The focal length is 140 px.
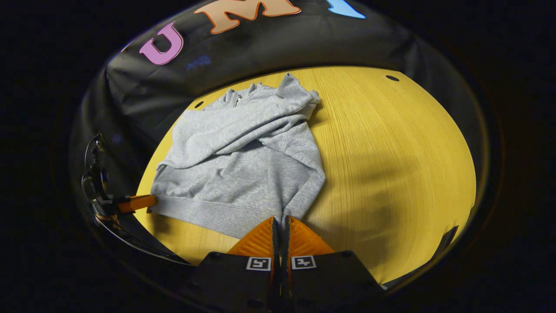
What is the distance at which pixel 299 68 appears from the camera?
1.431ft

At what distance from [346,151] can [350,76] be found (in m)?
0.36

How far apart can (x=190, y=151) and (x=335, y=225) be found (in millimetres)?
317

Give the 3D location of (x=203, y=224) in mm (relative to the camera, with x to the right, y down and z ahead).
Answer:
(-112, 110, 166)

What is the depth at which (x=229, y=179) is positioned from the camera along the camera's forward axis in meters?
0.21

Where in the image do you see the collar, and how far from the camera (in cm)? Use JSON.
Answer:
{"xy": [241, 95], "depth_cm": 38.5}

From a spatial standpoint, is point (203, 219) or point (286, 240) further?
point (203, 219)

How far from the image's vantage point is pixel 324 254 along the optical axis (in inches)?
2.57

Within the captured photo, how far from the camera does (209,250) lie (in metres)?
0.15

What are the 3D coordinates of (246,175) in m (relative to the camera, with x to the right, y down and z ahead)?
(-0.049, 0.027, 0.206)

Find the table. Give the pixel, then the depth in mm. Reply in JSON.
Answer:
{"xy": [391, 165], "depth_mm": 165}

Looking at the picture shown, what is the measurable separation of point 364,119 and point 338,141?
0.09 m

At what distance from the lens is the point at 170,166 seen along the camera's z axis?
0.898 ft

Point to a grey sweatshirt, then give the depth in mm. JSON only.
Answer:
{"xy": [243, 161], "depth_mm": 226}

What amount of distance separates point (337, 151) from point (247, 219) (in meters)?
0.17

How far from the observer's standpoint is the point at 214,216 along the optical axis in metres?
0.17

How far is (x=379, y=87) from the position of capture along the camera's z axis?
0.924 ft

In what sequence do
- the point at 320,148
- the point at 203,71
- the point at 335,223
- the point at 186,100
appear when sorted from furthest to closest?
the point at 186,100
the point at 203,71
the point at 320,148
the point at 335,223

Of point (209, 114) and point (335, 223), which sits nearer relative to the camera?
point (335, 223)

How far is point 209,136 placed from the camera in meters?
0.26
